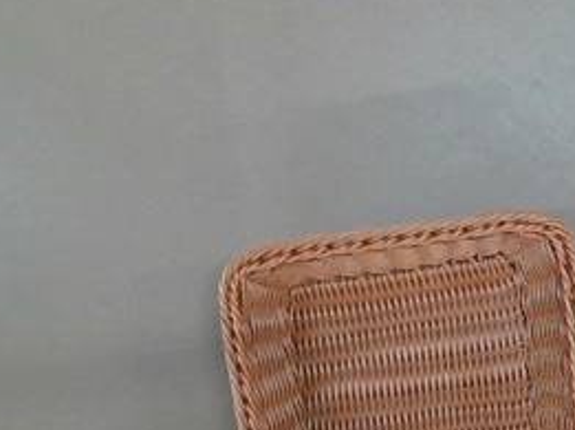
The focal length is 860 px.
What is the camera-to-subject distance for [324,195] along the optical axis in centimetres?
62.7

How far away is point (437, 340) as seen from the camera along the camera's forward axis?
24.14 inches

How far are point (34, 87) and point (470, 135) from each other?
0.32 metres

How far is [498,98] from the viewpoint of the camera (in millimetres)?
601

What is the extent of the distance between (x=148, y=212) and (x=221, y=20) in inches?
5.79

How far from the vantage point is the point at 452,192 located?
2.000 feet

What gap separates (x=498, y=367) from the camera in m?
0.60

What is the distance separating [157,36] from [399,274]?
24.2cm

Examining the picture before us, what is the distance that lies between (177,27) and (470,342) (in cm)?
30.8

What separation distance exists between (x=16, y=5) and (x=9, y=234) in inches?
6.46

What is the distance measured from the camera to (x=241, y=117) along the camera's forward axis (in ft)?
2.09

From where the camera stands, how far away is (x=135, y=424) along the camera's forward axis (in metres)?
0.66

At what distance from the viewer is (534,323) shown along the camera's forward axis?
59.0cm

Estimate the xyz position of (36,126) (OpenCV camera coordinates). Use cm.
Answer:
(-17.8, -6.1, 66.4)

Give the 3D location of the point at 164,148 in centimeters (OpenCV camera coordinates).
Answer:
(-8.6, -4.6, 64.7)

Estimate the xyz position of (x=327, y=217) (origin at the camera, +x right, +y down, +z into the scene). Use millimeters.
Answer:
(30, 2, 627)

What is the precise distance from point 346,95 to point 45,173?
9.00 inches

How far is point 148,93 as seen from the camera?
25.48 inches
